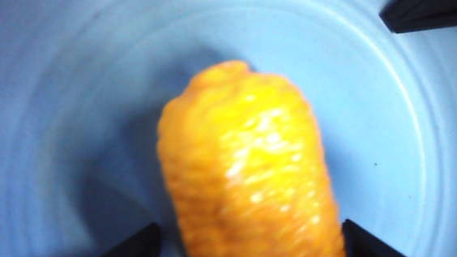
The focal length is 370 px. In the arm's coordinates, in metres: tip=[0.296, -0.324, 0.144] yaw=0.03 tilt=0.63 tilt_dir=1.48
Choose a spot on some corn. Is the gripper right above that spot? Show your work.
Corn: pixel (246, 216)
Where the gripper would land: (255, 231)
Error right in the picture ≈ -0.005 m
Error up in the picture ≈ 0.003 m
Picture right, in the arm's axes = (cos(yaw), sin(yaw)) = (cos(0.03), sin(0.03)) = (1.000, 0.030)
Picture up, in the arm's axes = (-sin(yaw), cos(yaw)) = (-0.030, 1.000)
Move = error right × picture right + error up × picture up = -0.005 × (1.000, 0.030) + 0.003 × (-0.030, 1.000) = (-0.005, 0.003) m
Target = tip + move = (0.296, -0.324) + (-0.005, 0.003) = (0.291, -0.321) m
Distance to move = √((-0.005)² + 0.003²) = 0.006 m
Lined up (within 0.02 m)? 0.006 < 0.02, so yes
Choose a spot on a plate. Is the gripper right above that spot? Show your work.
Plate: pixel (392, 110)
Where the gripper would land: (255, 231)
Error right in the picture ≈ 0.062 m
Error up in the picture ≈ 0.051 m
Picture right, in the arm's axes = (cos(yaw), sin(yaw)) = (cos(0.03), sin(0.03)) = (1.000, 0.030)
Picture up, in the arm's axes = (-sin(yaw), cos(yaw)) = (-0.030, 1.000)
Move = error right × picture right + error up × picture up = 0.062 × (1.000, 0.030) + 0.051 × (-0.030, 1.000) = (0.060, 0.053) m
Target = tip + move = (0.296, -0.324) + (0.060, 0.053) = (0.356, -0.271) m
Distance to move = √(0.060² + 0.053²) = 0.080 m
Lined up (within 0.02 m)? 0.080 ≥ 0.02, so no
